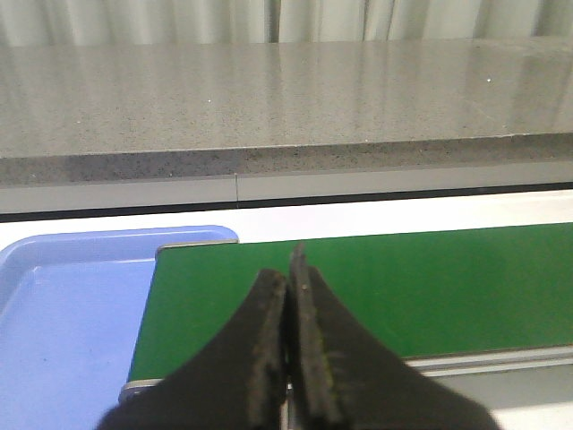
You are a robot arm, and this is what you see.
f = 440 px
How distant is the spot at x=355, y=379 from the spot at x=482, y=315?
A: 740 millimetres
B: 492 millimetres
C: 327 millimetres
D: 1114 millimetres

C

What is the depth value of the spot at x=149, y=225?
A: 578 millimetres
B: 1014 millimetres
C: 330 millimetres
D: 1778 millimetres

A

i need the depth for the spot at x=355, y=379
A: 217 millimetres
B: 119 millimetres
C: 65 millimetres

C

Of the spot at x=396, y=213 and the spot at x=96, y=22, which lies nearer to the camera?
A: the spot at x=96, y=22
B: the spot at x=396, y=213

B

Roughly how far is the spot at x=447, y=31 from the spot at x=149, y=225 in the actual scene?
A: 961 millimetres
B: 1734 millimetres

A

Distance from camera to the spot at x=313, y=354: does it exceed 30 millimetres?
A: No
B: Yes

B

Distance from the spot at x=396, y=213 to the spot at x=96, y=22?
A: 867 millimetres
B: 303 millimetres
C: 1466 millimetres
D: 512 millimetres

A

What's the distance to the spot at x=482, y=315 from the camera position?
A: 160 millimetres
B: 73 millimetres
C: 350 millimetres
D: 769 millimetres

C

